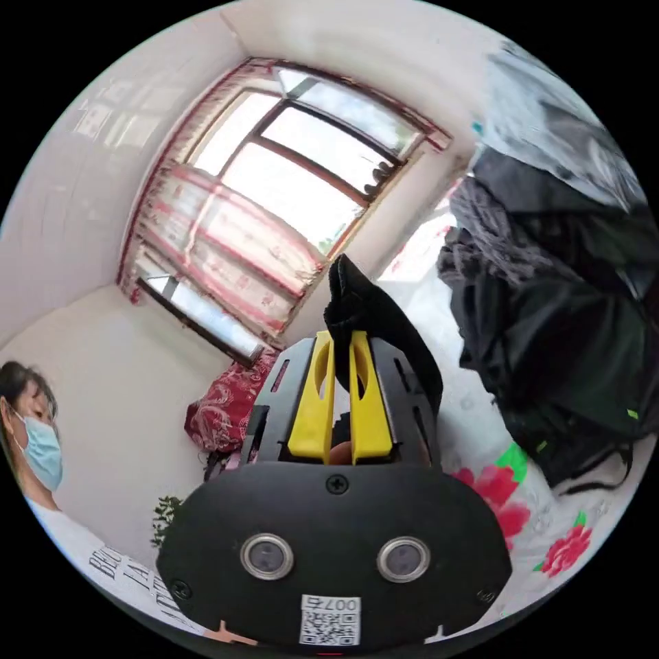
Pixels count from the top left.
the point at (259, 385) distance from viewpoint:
1374 mm
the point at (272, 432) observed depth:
64 mm
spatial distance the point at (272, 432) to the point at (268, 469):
18 mm
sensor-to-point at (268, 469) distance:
48 mm
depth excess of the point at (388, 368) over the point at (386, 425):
23 mm
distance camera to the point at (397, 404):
73 mm
